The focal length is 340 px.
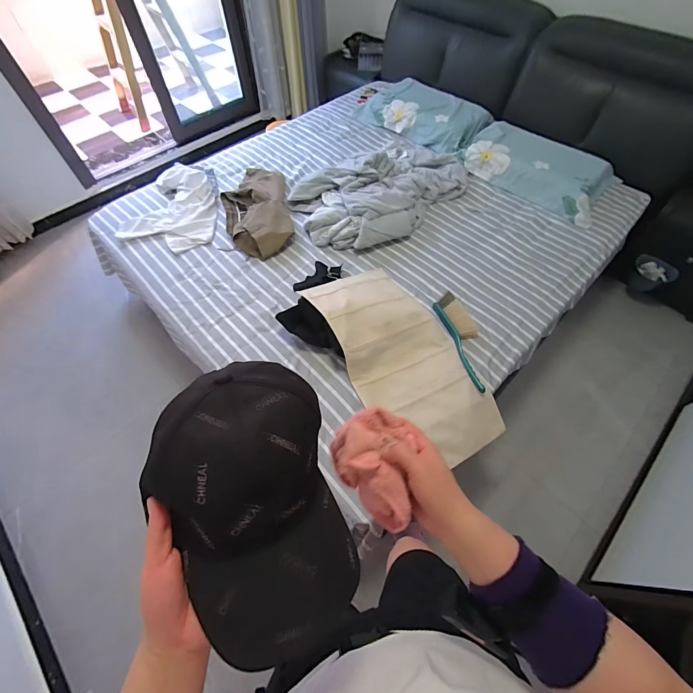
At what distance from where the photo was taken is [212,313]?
1.225 metres

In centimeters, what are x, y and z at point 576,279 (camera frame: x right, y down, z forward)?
(90.8, -26.3, 134.3)

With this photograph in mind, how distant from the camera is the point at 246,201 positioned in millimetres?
1526

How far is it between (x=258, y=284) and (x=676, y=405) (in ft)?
6.126

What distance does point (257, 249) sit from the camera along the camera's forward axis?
4.493 feet

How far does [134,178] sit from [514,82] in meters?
2.384

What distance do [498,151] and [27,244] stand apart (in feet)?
8.690

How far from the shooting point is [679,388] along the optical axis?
1552 mm

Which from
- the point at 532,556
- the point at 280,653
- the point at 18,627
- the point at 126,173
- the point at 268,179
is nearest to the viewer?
the point at 280,653

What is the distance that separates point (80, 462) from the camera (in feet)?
4.997

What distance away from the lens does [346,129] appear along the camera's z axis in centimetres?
199.3

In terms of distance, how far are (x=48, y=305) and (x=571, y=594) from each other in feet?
7.514

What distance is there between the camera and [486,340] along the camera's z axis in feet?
3.817

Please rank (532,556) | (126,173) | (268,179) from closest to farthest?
1. (532,556)
2. (268,179)
3. (126,173)

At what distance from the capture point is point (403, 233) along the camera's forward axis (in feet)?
4.745

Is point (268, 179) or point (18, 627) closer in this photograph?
point (18, 627)

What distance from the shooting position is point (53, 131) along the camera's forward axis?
1.897 metres

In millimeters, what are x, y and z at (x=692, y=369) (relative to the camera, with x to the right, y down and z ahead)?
(1648, 110, 1623)

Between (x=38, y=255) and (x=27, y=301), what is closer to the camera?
(x=27, y=301)

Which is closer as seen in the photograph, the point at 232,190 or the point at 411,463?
the point at 411,463

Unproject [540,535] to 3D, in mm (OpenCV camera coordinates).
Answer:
(721, 704, 1266)

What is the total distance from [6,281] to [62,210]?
530 mm

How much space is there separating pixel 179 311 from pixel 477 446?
3.651 ft
